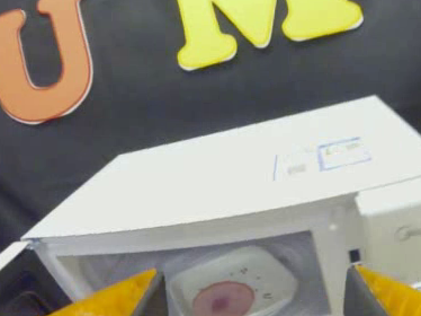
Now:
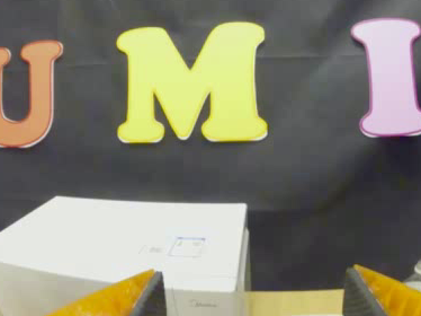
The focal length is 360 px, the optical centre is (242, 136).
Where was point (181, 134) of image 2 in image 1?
[259, 42]
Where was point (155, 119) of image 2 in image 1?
[222, 31]
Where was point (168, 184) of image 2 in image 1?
[258, 105]
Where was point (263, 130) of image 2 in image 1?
[358, 14]
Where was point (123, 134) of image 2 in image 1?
[185, 61]
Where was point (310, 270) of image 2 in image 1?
out of view
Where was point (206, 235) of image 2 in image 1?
[357, 134]
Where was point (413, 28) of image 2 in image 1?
out of view
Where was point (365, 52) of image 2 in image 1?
out of view
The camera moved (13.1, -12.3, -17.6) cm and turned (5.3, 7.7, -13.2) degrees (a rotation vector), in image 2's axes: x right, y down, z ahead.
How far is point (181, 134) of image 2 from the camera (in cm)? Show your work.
Match in image 1: (259, 42)
Lens distortion: too large to triangulate
Depth ≈ 86.0 cm
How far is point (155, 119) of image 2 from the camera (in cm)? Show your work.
Match in image 1: (222, 31)
Lens distortion: too large to triangulate
Depth ≈ 85.1 cm
